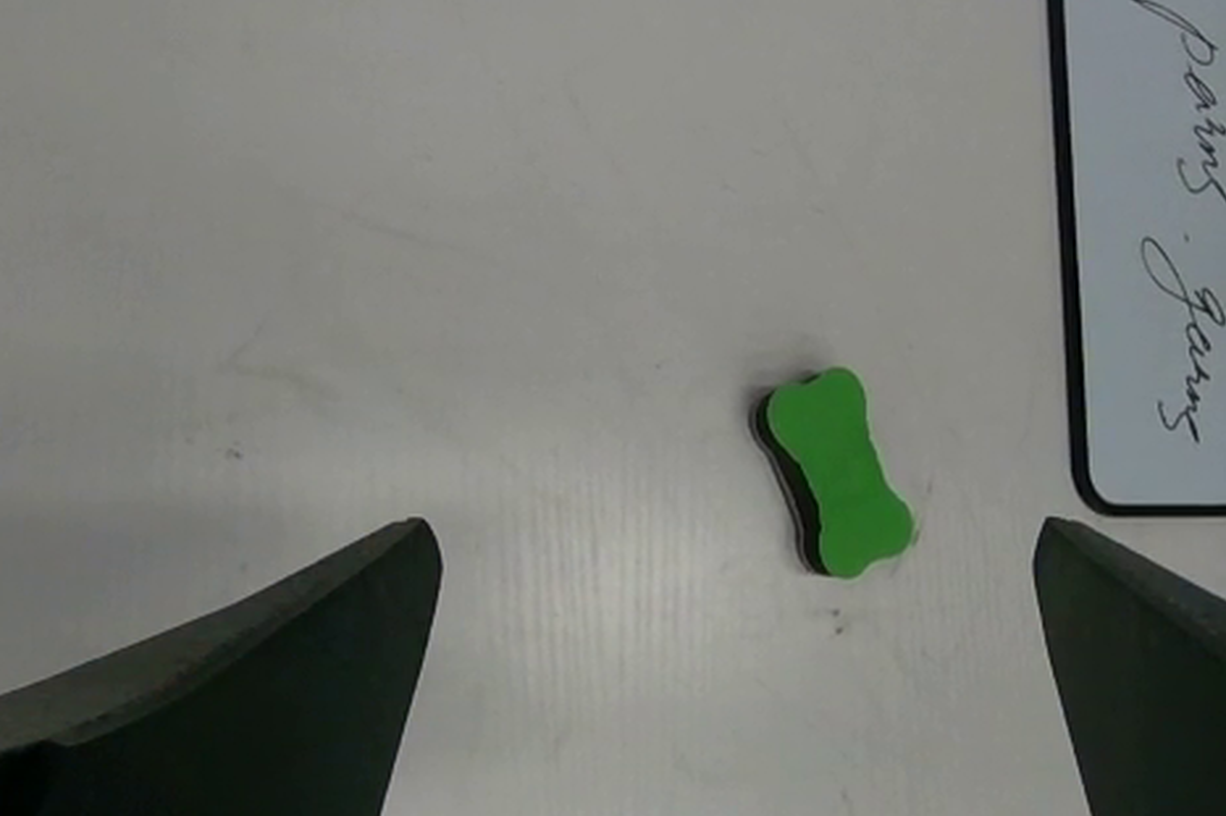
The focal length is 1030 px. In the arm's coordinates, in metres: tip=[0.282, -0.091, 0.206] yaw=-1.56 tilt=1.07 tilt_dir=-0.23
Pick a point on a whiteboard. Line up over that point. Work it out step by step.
Whiteboard: pixel (1224, 200)
Spot straight below the gripper: (498, 555)
Gap right in the image ≈ 0.331 m
Gap up in the image ≈ 0.165 m
Image right, in the arm's axes = (cos(yaw), sin(yaw)) = (cos(-1.56), sin(-1.56)) = (0.011, -1.000)
Image up, in the arm's axes = (-sin(yaw), cos(yaw)) = (1.000, 0.011)
Move = gap right × image right + gap up × image up = 0.331 × (0.011, -1.000) + 0.165 × (1.000, 0.011) = (0.169, -0.329) m
Goal = tip + move = (0.282, -0.091) + (0.169, -0.329) = (0.451, -0.420) m
Length of the move = √(0.169² + (-0.329)²) = 0.370 m
Lined up to begin with (within 0.02 m)? 0.370 ≥ 0.02, so no
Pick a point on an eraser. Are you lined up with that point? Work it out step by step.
Eraser: pixel (836, 470)
Spot straight below the gripper: (498, 555)
Gap right in the image ≈ 0.116 m
Gap up in the image ≈ 0.030 m
Image right, in the arm's axes = (cos(yaw), sin(yaw)) = (cos(-1.56), sin(-1.56)) = (0.011, -1.000)
Image up, in the arm's axes = (-sin(yaw), cos(yaw)) = (1.000, 0.011)
Move = gap right × image right + gap up × image up = 0.116 × (0.011, -1.000) + 0.030 × (1.000, 0.011) = (0.031, -0.116) m
Goal = tip + move = (0.282, -0.091) + (0.031, -0.116) = (0.313, -0.207) m
Length of the move = √(0.031² + (-0.116)²) = 0.120 m
Lined up (within 0.02 m)? 0.120 ≥ 0.02, so no
